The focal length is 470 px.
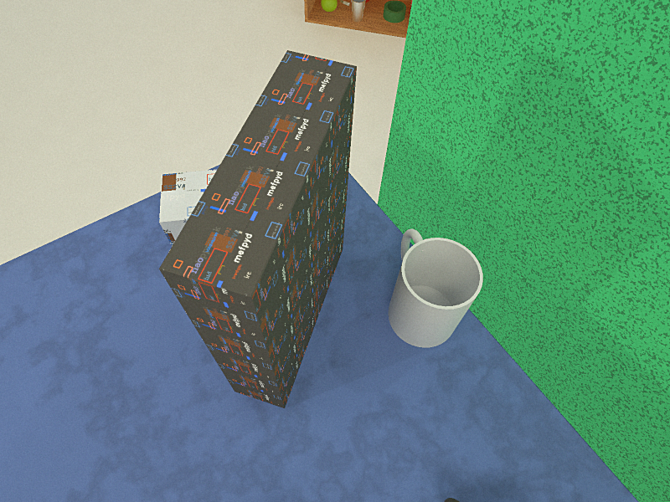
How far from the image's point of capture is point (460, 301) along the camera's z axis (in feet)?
1.731

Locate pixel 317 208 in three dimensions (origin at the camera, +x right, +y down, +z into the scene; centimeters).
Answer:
(-1.3, -3.3, 37.0)

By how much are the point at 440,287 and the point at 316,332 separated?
0.511 ft

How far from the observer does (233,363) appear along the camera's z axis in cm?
40.1

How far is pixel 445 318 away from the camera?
0.462 m

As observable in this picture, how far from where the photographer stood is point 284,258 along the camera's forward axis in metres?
0.308

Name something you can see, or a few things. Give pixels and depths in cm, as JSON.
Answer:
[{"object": "mug", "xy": [435, 283], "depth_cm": 55.7}, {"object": "box", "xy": [270, 228], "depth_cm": 28.3}]

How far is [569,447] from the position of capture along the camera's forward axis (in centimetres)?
48.5

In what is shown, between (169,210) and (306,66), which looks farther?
(169,210)

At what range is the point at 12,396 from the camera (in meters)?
0.496

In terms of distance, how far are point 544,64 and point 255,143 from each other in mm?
386

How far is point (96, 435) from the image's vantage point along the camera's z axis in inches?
18.85

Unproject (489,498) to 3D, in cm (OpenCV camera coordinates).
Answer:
(15.0, 24.1, 45.9)

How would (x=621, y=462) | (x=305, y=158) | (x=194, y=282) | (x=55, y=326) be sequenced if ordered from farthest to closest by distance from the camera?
1. (x=621, y=462)
2. (x=55, y=326)
3. (x=305, y=158)
4. (x=194, y=282)

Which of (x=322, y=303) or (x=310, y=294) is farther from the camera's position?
(x=322, y=303)

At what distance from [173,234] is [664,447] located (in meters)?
0.725

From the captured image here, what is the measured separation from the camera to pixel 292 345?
435mm

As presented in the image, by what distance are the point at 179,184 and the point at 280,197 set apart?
30.1cm
